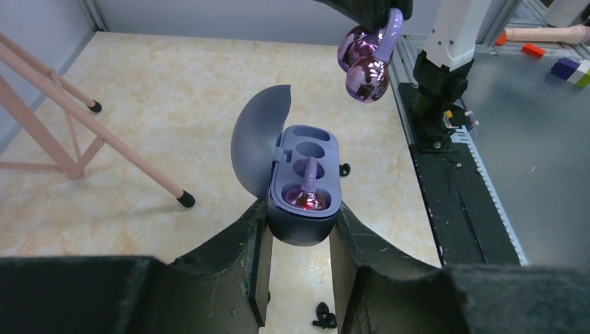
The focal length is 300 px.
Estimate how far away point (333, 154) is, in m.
0.130
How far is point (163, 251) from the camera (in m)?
0.419
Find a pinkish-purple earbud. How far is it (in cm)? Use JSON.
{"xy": [367, 74], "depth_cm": 8.7}
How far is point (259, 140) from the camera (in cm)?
11.5
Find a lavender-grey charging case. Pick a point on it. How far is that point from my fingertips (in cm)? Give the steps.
Where the fingertips would meet: pixel (299, 206), depth ≈ 14.9 cm
Lavender-grey charging case: pixel (271, 151), depth ≈ 11.5 cm
Forward = object depth − fingertip depth = 11.5 − 14.9 = -3.4 cm
Right of the fingertips ≈ -1.1 cm
Down from the fingertips ≈ -2.5 cm
Straight-line distance = √(forward² + right² + down²) = √((-3.4)² + (-1.1)² + (-2.5)²) = 4.4 cm
